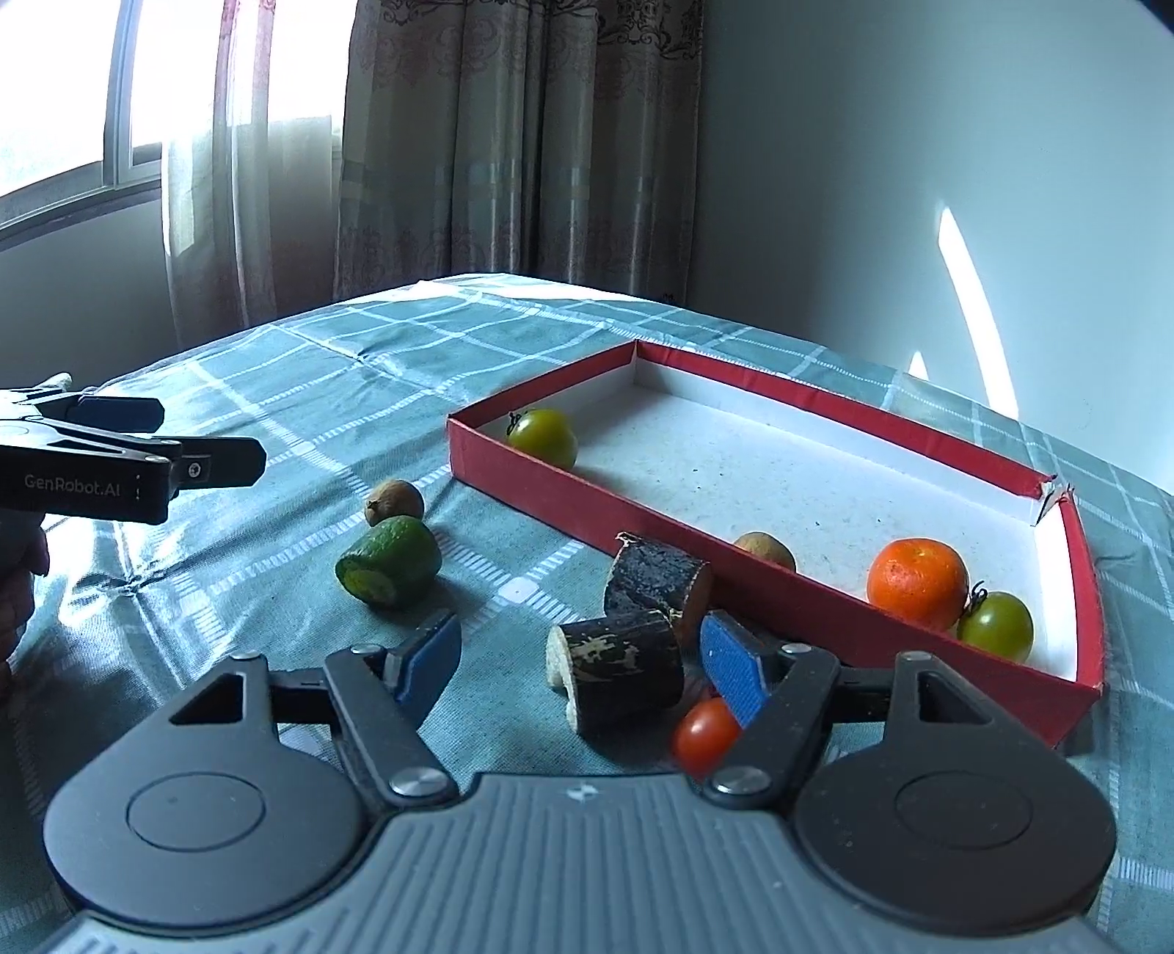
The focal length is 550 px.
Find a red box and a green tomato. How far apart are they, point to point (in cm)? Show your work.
Red box: at (1021, 525), depth ≈ 26.0 cm
Green tomato: at (540, 432), depth ≈ 26.6 cm
Difference in the image plane ≈ 29.6 cm
Depth difference = 26.6 - 26.0 = 0.6 cm
Distance = √(difference in the image plane² + depth difference²) = √(29.6² + 0.6²) = 29.6 cm
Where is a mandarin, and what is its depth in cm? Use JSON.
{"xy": [919, 581], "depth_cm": 18.0}
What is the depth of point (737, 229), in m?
1.140
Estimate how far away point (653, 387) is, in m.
0.391
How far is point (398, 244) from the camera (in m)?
0.928
